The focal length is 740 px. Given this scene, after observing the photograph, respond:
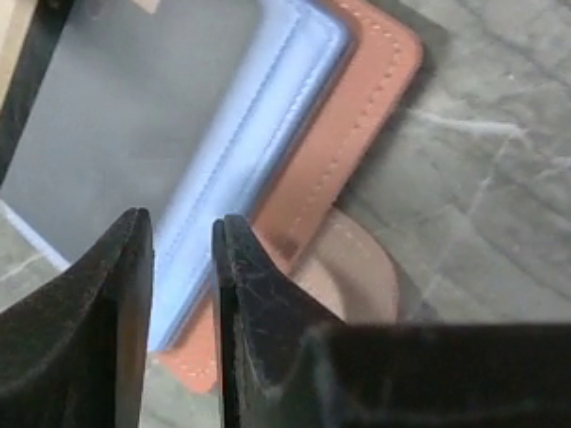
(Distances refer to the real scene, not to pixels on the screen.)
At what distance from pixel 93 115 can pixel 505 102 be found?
9.1cm

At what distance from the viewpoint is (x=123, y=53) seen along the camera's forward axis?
0.160 metres

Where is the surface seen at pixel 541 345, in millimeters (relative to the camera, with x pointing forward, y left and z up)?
(36, -12, -6)

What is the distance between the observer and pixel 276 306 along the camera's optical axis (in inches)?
3.71

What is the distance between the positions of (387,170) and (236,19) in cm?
4.3

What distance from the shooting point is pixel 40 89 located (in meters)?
0.175

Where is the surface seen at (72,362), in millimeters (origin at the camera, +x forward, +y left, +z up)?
(76, 22, -15)

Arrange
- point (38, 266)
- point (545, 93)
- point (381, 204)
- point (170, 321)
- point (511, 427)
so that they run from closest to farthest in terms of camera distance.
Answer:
point (511, 427) < point (545, 93) < point (381, 204) < point (170, 321) < point (38, 266)

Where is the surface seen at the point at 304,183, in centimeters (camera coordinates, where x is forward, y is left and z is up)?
(15.6, -0.4, 0.6)

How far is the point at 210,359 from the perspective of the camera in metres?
0.186

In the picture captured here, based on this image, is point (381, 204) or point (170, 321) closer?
point (381, 204)

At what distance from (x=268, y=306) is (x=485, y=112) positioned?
0.220 feet

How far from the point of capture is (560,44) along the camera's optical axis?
0.130m

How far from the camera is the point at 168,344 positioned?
0.604 feet

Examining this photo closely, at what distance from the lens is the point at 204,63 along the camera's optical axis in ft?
0.497

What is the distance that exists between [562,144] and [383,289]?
4.7cm

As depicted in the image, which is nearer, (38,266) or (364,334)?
(364,334)

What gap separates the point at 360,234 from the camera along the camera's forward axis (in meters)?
0.159

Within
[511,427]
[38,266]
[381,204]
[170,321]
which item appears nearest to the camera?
[511,427]

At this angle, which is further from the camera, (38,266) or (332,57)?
(38,266)

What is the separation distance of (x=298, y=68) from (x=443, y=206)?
3.9cm

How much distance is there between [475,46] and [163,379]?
4.70 inches

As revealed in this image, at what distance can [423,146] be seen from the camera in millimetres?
147
